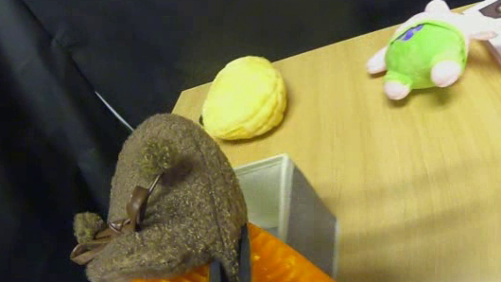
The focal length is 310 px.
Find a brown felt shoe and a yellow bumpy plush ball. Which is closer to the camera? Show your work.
Brown felt shoe: pixel (177, 207), depth: about 12.6 cm
Yellow bumpy plush ball: pixel (243, 97), depth: about 49.9 cm
Compare the depths: 12.6 < 49.9
Closer: brown felt shoe
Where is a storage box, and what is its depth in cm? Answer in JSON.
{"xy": [295, 202], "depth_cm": 23.2}
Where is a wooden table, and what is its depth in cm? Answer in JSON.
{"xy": [441, 188], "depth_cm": 29.5}
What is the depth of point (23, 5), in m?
0.74
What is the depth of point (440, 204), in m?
0.28
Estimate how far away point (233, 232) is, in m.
0.12
